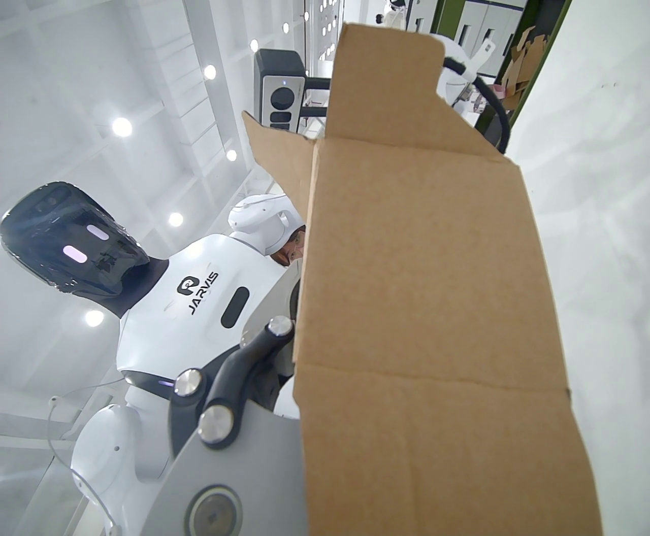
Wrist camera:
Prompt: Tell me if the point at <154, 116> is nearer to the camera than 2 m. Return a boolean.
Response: false

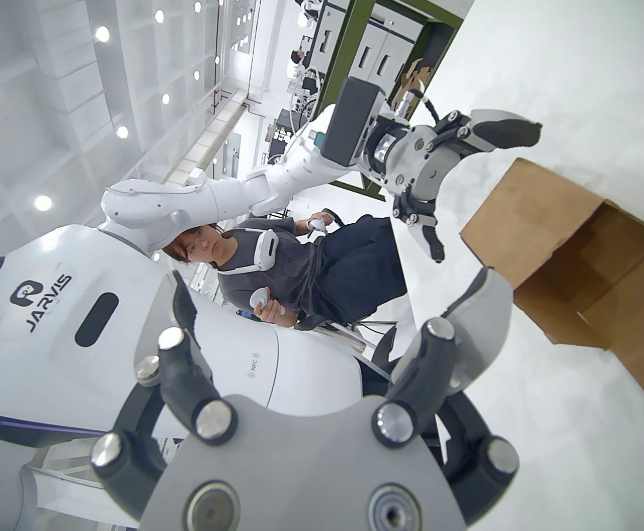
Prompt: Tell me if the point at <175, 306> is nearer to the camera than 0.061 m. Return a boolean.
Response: false

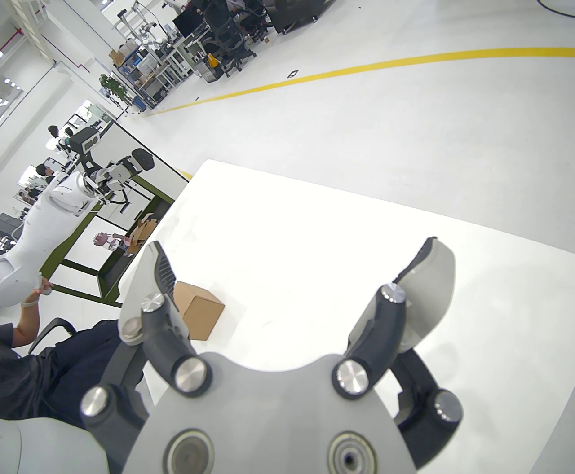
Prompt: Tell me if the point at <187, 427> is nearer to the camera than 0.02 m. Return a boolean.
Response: false

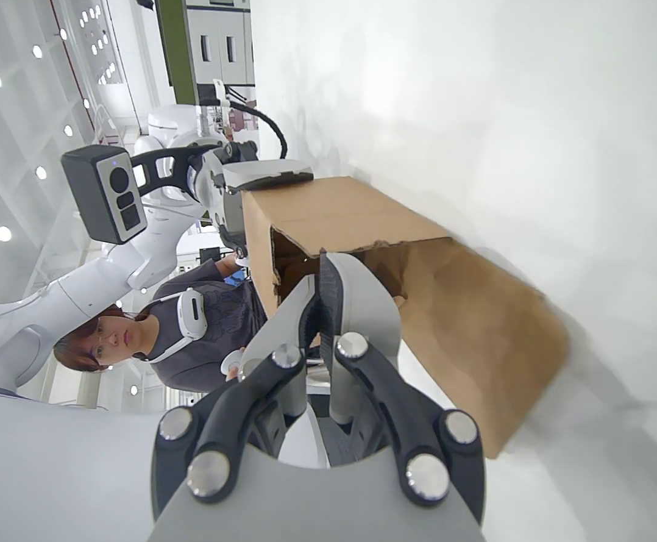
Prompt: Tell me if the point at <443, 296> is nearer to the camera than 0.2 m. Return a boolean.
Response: true

